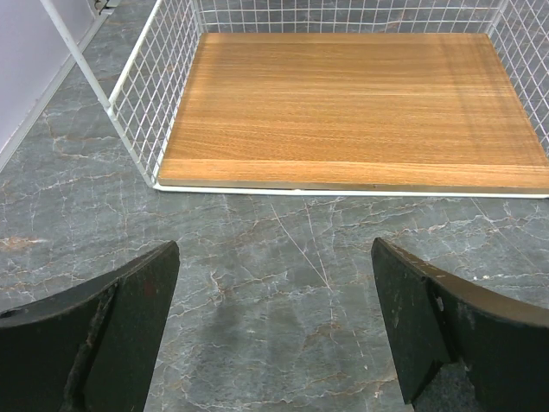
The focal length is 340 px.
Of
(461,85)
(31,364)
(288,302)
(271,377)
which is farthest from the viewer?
(461,85)

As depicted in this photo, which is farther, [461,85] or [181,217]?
[461,85]

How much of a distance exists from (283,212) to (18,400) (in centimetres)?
19.5

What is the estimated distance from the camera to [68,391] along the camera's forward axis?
0.239ft

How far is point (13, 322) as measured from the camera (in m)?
0.07

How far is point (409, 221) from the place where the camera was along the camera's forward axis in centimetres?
23.8

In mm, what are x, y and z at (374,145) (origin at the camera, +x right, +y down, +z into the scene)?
(78, -47, 261)

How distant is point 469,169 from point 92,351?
256mm

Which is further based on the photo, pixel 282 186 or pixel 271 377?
pixel 282 186

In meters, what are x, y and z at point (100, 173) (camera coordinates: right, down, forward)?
(-0.141, -0.027, 0.275)

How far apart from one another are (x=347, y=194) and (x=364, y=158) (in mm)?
31

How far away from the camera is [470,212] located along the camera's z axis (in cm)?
24.0

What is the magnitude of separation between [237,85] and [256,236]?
0.15 metres

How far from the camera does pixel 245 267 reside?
0.23 metres

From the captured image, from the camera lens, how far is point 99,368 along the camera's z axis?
3.33 inches

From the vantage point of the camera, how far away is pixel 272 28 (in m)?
0.35

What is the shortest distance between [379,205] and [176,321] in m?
0.16

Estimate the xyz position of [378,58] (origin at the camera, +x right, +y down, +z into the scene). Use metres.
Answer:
(0.098, -0.140, 0.318)

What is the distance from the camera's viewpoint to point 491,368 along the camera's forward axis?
0.07 metres

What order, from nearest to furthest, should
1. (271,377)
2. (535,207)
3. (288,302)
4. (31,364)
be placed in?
(31,364)
(271,377)
(288,302)
(535,207)

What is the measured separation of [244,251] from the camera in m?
0.23

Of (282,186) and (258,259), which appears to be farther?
(282,186)

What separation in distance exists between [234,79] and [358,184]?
0.15m
